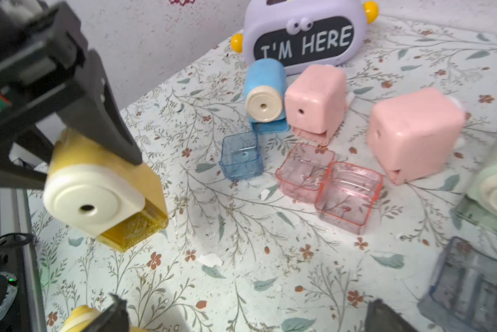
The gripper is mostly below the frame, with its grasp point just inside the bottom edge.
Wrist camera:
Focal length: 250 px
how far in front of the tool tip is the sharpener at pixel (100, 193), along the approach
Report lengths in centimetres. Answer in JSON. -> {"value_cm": 7.7}
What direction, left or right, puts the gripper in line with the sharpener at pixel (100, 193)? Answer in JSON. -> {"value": "left"}
